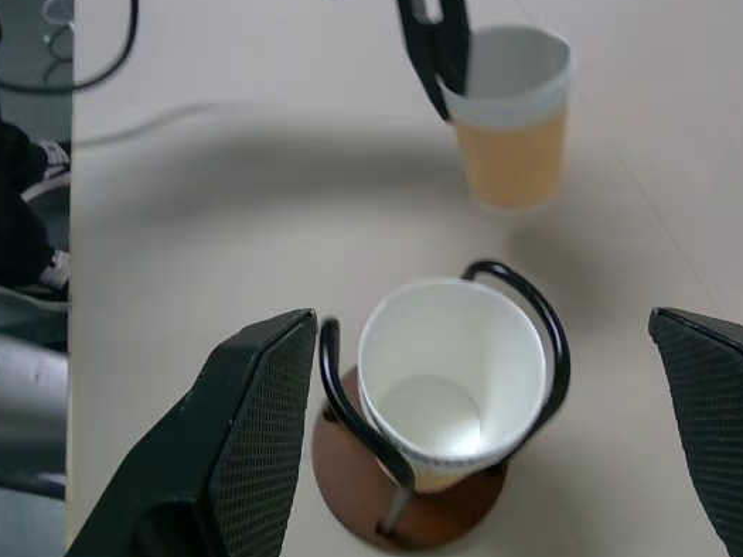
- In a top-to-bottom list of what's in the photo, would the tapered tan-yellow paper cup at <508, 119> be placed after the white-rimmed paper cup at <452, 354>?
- No.
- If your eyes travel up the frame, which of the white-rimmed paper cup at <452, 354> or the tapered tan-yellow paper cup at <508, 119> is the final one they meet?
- The tapered tan-yellow paper cup.
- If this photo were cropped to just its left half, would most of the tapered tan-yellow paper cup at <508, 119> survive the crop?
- No.
